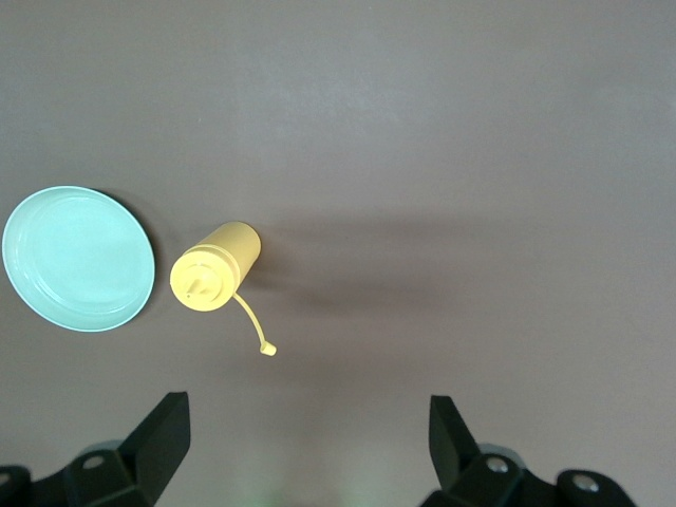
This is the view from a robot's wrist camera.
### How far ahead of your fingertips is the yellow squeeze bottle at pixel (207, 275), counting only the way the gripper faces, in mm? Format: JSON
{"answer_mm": 222}

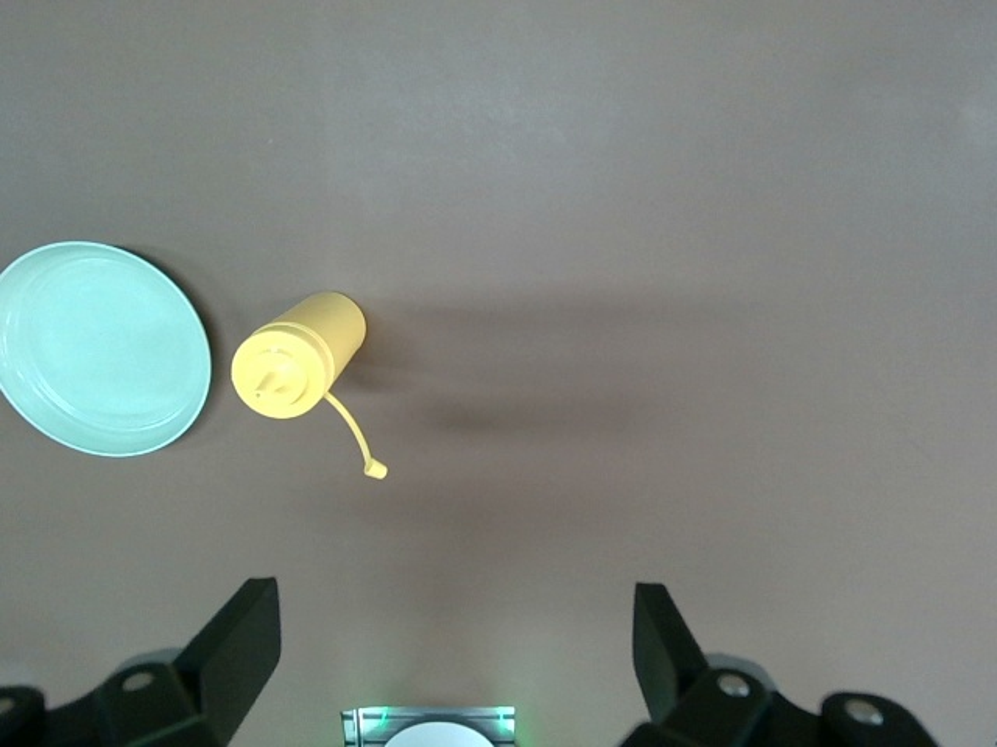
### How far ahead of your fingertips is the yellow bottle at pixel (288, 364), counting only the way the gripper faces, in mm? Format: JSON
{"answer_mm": 231}

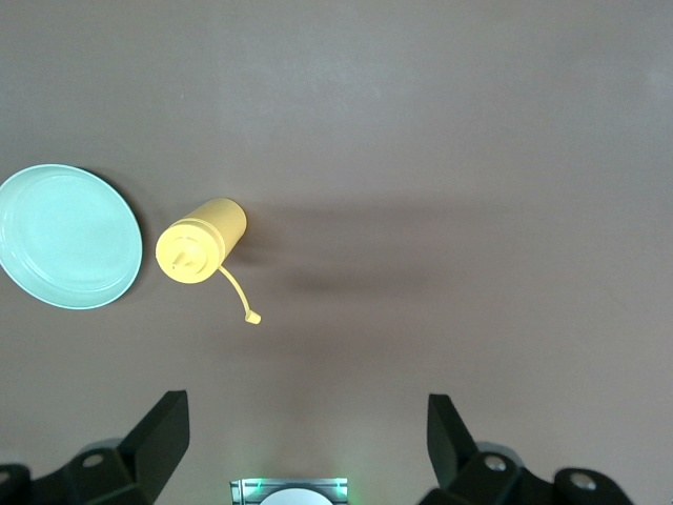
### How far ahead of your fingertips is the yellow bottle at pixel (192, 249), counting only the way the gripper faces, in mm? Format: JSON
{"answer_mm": 232}

